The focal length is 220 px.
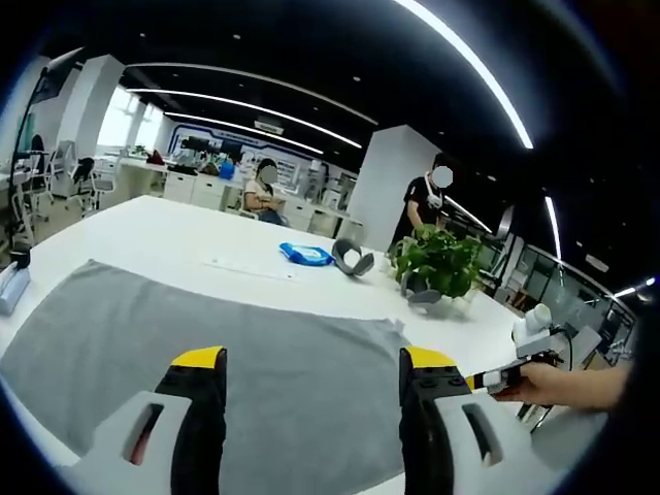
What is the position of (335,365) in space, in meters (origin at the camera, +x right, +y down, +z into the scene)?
(0.023, 0.180, 0.311)

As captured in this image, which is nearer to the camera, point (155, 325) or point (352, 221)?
point (155, 325)

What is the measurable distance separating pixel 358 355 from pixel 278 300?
199mm

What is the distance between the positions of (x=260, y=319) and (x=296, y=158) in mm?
5783

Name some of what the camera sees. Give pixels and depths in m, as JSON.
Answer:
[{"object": "grey towel", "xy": [207, 330], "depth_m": 0.281}, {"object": "white table", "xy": [155, 231], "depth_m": 0.514}]

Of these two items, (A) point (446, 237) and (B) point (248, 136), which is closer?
(A) point (446, 237)

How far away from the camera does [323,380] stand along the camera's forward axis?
0.27 m

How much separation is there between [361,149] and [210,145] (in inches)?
157.21

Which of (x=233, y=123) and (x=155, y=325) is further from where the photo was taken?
(x=233, y=123)

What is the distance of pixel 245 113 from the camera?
4.87 metres

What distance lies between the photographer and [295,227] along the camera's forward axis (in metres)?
2.86

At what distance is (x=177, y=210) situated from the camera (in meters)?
0.77

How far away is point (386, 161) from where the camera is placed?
11.087 ft

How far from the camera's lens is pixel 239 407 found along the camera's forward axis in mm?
184

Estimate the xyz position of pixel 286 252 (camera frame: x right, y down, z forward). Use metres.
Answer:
(-0.116, 0.004, 0.717)

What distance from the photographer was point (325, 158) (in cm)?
553.4

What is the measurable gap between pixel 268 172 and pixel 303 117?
129.79 inches

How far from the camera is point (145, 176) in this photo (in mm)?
2544
